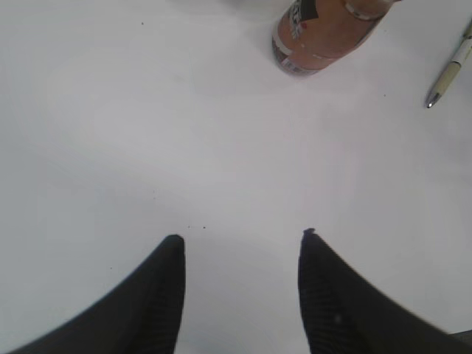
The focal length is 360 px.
Find: distance between gripper tips and the bottle at <317, 32>. No need to be exact. -> The gap between the jaw tips and the bottle at <317, 32> is about 0.19 m.
In order to align with the pen at <459, 58>, should the arm translate left or right? -> Relative to the gripper, the pen at <459, 58> is on the right.
Along the approach direction, how far must the gripper still advance to reach the pen at <459, 58>? No need to be exact. -> The pen at <459, 58> lies ahead of the gripper tips, along the gripper axis, by 0.28 m.
In the gripper frame, what's the up/down move from the current aim to the pen at <459, 58>? No need to be exact. -> The up/down move of the end effector in its own frame that lines it up with the pen at <459, 58> is 0.04 m up.
